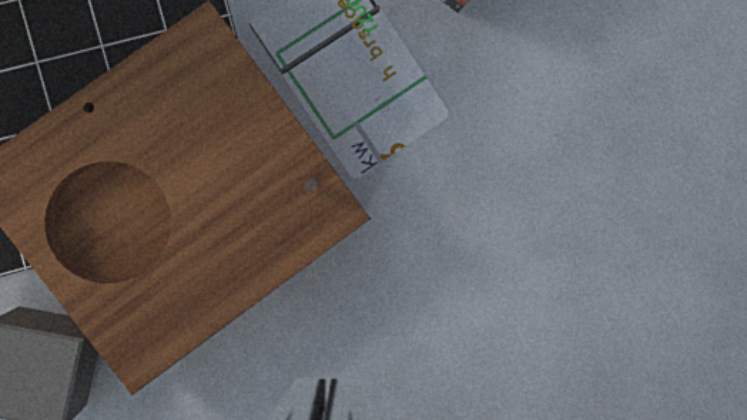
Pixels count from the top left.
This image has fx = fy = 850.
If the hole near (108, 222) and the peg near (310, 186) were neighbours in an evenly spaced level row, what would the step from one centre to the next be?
8.0 cm
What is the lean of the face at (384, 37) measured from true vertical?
90 degrees
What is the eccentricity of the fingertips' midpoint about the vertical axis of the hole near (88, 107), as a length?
10.6 cm
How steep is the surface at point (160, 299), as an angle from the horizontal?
0 degrees
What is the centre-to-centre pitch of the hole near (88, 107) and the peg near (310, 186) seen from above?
9.1 cm
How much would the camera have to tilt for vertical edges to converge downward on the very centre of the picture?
5 degrees
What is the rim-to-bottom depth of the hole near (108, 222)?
1.6 cm
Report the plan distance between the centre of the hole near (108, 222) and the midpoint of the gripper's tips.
8.4 cm
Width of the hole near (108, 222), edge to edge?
4.8 cm
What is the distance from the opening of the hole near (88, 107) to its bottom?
0.8 cm
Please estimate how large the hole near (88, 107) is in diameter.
0.4 cm
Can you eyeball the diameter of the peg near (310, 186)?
0.5 cm
